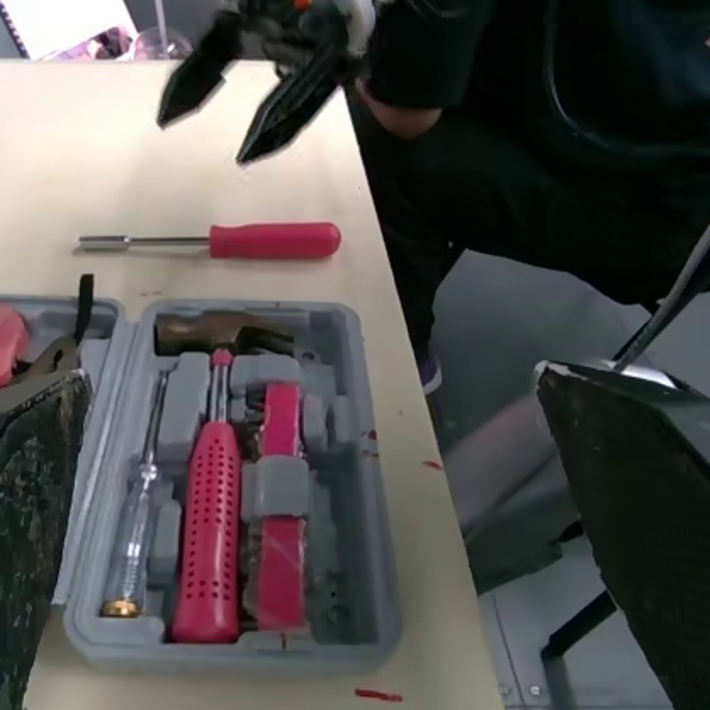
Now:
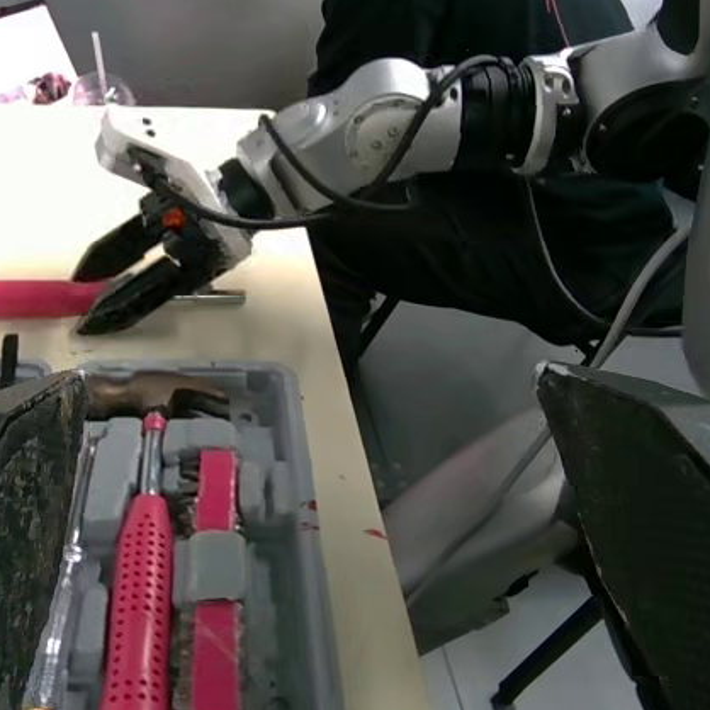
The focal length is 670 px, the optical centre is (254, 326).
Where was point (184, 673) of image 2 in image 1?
[252, 578]
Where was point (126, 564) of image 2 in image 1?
[198, 482]
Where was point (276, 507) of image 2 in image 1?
[337, 436]
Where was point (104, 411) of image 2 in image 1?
[175, 347]
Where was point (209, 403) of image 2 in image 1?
[274, 341]
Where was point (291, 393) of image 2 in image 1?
[353, 332]
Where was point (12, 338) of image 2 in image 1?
[88, 278]
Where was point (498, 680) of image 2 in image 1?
[548, 633]
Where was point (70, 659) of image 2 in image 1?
[149, 563]
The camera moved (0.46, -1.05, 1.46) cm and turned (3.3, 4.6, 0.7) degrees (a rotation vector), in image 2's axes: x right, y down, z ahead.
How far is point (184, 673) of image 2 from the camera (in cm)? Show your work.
In image 1: (252, 578)
Lens distortion: small
Without the rotation = (252, 578) rotated by (-3.3, -4.6, -0.7) degrees = (201, 624)
Shift in y = 624 - 673 = -49 px
Pixels from centre = 624 - 326 = 298 px
Depth = (focal length * move down - pixels from centre * move ahead) / shift = (670 * (-1.05) - 298 * 1.46) / (-49) = (-703.5 - 435.08) / (-49) = -1138.58 / (-49) = 23.2 cm
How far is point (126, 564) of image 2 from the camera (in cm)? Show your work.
In image 1: (198, 482)
Lens distortion: small
Without the rotation = (198, 482) rotated by (-3.3, -4.6, -0.7) degrees = (144, 526)
Shift in y = 526 - 564 = -38 px
Pixels from centre = 526 - 326 = 200 px
Depth = (focal length * move down - pixels from centre * move ahead) / shift = (670 * (-1.05) - 200 * 1.46) / (-38) = (-703.5 - 292) / (-38) = -995.5 / (-38) = 26.2 cm
